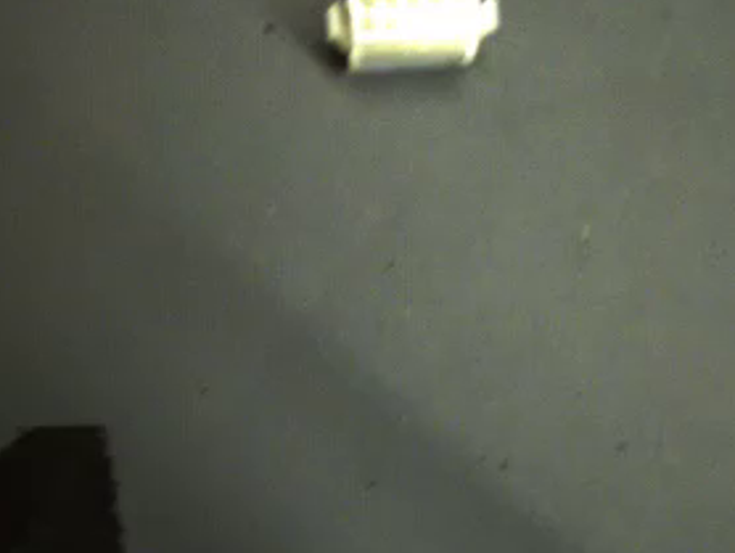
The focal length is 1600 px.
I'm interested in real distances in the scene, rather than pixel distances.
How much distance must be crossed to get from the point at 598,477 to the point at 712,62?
0.078 m

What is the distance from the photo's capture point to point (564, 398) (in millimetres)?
282

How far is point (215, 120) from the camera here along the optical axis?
0.919 feet

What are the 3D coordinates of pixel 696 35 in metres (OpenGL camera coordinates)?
(0.059, 0.043, -0.289)

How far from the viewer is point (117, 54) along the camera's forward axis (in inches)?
10.96

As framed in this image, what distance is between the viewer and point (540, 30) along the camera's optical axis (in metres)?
0.288

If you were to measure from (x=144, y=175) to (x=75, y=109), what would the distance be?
0.052ft

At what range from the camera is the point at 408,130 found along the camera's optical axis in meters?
0.284

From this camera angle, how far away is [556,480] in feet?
0.925

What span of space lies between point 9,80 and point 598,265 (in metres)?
0.107

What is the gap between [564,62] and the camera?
28.7 cm

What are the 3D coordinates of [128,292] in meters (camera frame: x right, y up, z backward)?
(-0.041, -0.003, -0.278)

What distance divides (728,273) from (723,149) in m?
0.022

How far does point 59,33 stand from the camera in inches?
10.93

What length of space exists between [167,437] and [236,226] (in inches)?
1.51

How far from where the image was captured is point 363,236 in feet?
0.922

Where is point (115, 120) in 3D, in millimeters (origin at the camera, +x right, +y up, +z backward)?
(-43, 27, -278)

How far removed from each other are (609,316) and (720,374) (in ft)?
0.075
